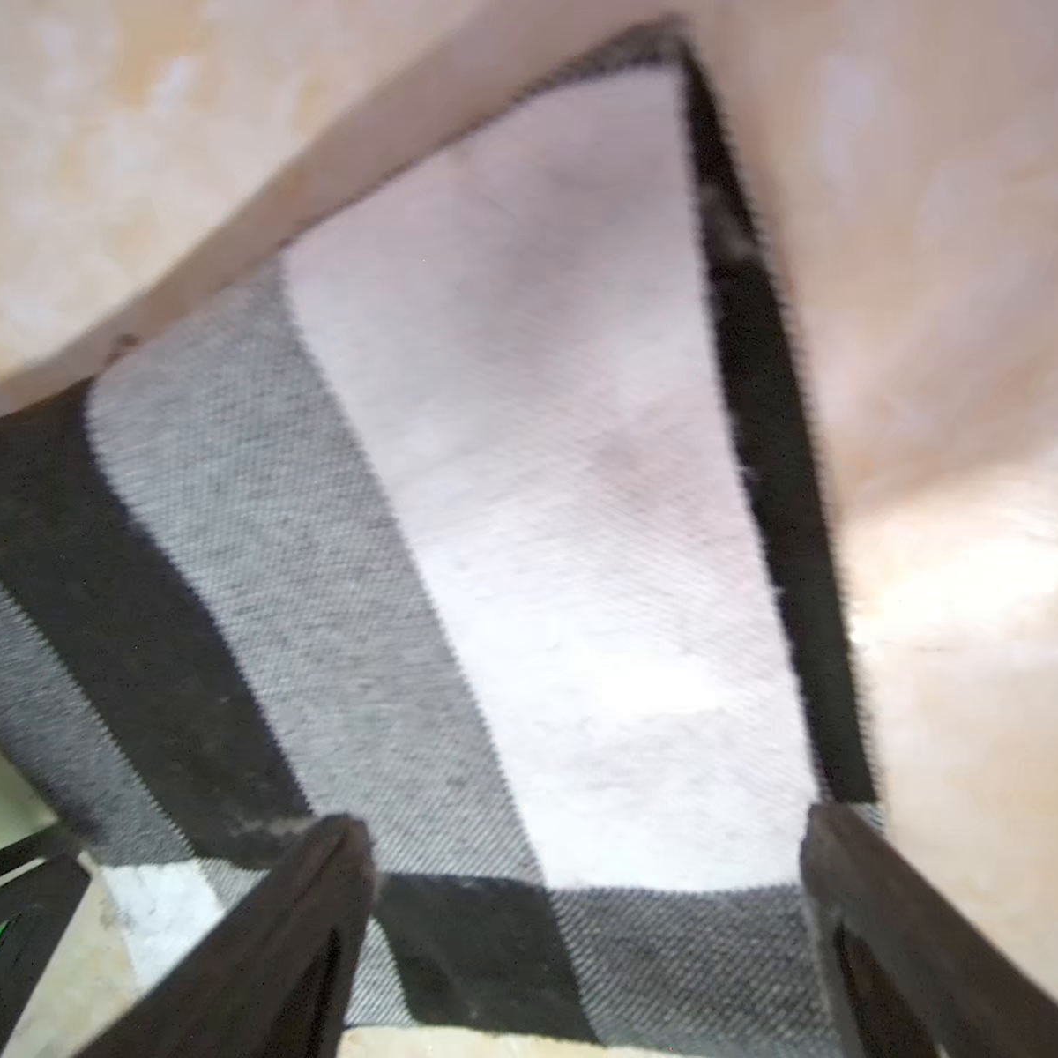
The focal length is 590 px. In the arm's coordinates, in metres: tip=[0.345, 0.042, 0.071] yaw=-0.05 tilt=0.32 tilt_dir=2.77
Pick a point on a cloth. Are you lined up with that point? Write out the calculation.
Cloth: pixel (400, 560)
Going straight down, the gripper lands at: (634, 689)
Gap right in the image ~ -0.055 m
Gap up in the image ~ 0.025 m
Image right, in the arm's axes = (cos(yaw), sin(yaw)) = (cos(-0.05), sin(-0.05)) = (0.999, -0.050)
Image up, in the arm's axes = (-sin(yaw), cos(yaw)) = (0.050, 0.999)
Move = gap right * image right + gap up * image up = -0.055 * (0.999, -0.050) + 0.025 * (0.050, 0.999) = (-0.054, 0.028) m
Goal = tip + move = (0.345, 0.042) + (-0.054, 0.028) = (0.291, 0.070) m
Length of the move = sqrt((-0.054)**2 + 0.028**2) = 0.061 m
Lined up (within 0.02 m)? 0.061 >= 0.02, so no
